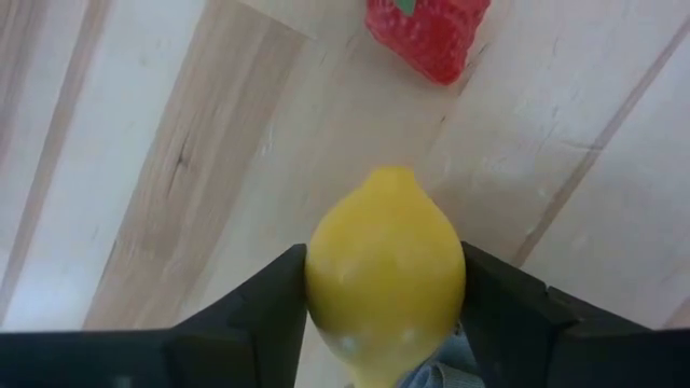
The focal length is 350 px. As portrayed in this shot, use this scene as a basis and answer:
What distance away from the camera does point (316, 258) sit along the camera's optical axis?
86 mm

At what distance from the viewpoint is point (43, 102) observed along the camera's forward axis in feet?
0.45

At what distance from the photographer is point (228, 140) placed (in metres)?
0.12

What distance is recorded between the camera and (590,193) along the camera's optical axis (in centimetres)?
10.4

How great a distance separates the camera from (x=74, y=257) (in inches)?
5.67

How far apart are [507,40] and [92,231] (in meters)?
0.17

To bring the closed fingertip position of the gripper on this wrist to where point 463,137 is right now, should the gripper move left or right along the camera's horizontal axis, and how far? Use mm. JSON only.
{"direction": "right", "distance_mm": 26}

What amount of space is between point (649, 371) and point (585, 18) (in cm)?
9.5

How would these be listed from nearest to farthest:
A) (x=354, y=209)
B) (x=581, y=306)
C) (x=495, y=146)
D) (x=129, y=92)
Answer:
(x=581, y=306) → (x=354, y=209) → (x=495, y=146) → (x=129, y=92)

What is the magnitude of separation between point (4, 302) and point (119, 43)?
5.03 inches

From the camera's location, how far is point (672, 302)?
4.09 inches

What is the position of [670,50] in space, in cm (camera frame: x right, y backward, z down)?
(8.9, -9.5, -4.0)

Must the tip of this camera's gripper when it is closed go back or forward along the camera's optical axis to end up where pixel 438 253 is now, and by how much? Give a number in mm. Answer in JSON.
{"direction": "back", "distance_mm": 27}

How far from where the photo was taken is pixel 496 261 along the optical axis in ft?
0.29

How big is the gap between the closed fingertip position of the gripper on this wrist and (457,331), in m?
0.04

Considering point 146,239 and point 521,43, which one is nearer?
point 521,43

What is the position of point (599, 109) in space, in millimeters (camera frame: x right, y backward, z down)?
(74, -100, -25)

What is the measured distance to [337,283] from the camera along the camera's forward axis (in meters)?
0.08

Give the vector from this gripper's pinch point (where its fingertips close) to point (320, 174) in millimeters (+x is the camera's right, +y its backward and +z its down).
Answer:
(-19, -10, -26)

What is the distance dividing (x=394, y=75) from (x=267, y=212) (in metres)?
0.06

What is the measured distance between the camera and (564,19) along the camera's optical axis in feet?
0.33

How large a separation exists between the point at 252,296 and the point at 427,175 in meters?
0.07

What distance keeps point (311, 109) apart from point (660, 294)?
0.401 ft

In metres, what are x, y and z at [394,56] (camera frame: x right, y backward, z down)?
(0.015, -0.109, -0.043)

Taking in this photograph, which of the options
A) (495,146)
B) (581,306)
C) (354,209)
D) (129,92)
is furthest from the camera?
(129,92)

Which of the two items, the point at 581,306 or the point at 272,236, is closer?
the point at 581,306

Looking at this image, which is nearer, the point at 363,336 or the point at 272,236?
the point at 363,336
